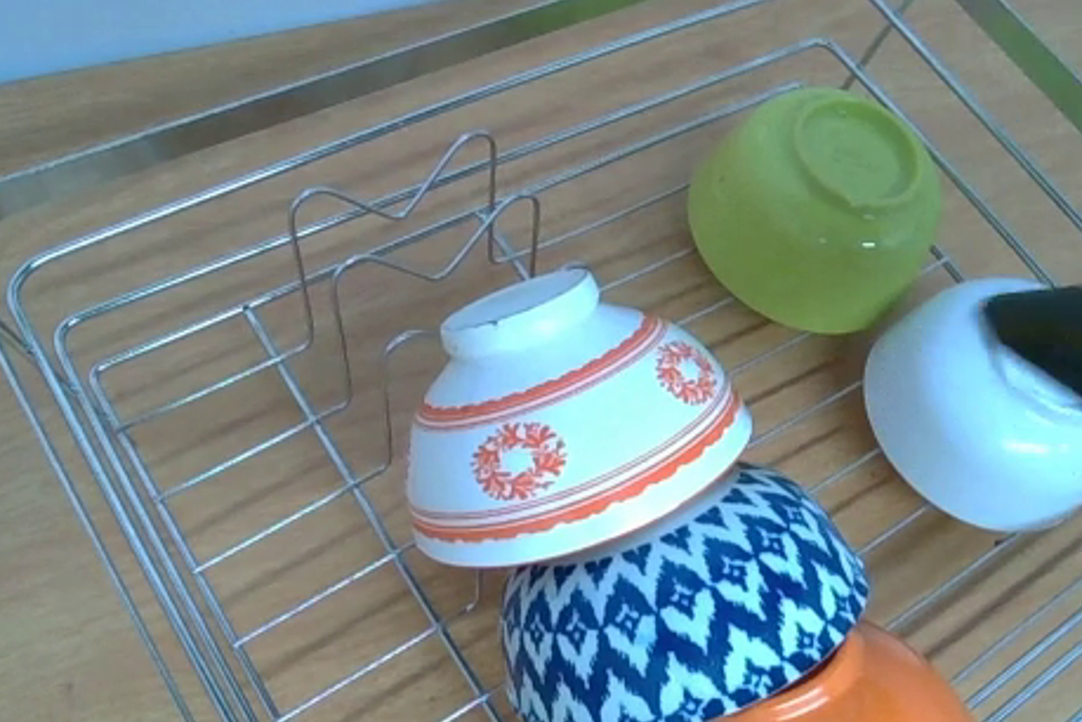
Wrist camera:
[INFO] plain white bowl position in the image: (981,416)
[INFO] yellow-green bowl in frame: 1
